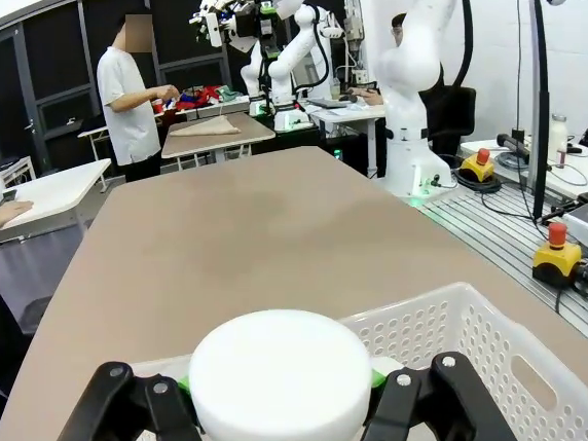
The point at (x=471, y=412) and the white cap at (x=280, y=383) sit about 57 mm from each other.
The camera is separated from the white cap at (x=280, y=383) by 101 mm.
From the viewpoint of this photo, the point at (x=396, y=338) is 273 mm away.
In this image, the depth of the point at (x=367, y=247) is roughly 505 mm.
